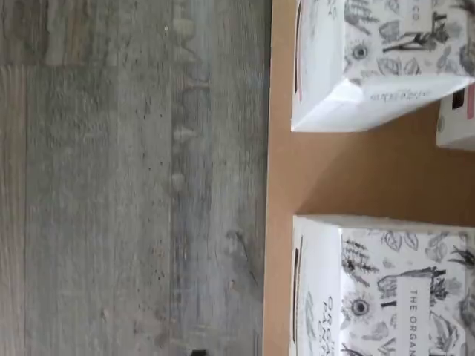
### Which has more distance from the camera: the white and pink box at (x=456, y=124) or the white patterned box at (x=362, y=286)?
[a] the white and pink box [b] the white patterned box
a

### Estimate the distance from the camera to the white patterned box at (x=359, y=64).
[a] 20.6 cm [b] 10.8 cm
a

